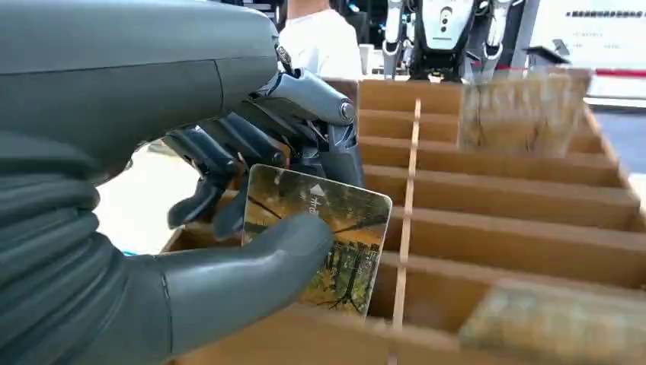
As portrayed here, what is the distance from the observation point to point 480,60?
1540 mm

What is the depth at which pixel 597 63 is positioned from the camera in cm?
310.2

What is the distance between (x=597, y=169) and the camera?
0.164 meters

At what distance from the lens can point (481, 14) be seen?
146.7 centimetres

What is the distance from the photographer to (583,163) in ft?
0.550

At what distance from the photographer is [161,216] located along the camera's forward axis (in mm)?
315

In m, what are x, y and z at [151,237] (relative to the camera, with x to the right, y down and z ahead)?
(-0.151, 0.046, 0.278)

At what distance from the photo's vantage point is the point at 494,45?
1.461m

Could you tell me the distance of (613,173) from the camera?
0.160 metres

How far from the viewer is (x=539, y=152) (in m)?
0.173
